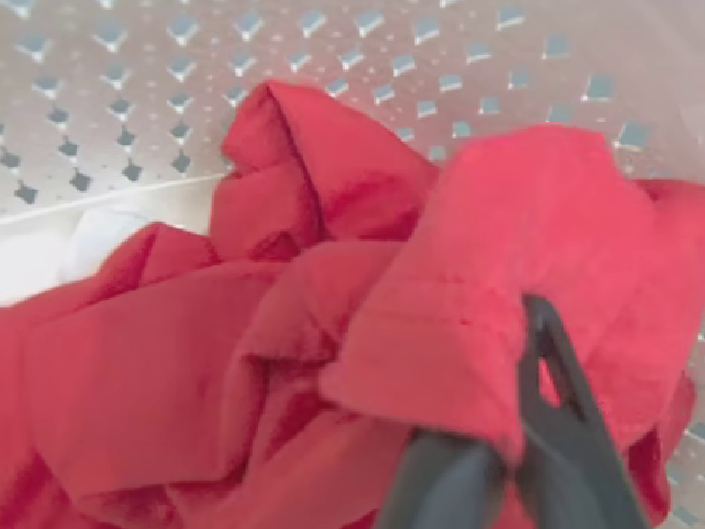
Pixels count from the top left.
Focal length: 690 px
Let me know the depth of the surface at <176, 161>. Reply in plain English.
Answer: It's 19.5 cm away.
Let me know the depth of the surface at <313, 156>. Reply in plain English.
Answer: It's 17.2 cm away.
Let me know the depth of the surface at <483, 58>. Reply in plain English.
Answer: It's 15.2 cm away.
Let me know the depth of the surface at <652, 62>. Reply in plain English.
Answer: It's 12.5 cm away.
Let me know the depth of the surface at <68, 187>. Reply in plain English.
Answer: It's 19.3 cm away.
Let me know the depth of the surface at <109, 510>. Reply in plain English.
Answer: It's 17.4 cm away.
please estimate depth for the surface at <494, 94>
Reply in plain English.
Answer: Estimated at 16.1 cm.
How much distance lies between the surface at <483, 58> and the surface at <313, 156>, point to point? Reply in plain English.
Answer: Roughly 4.7 cm in a straight line.
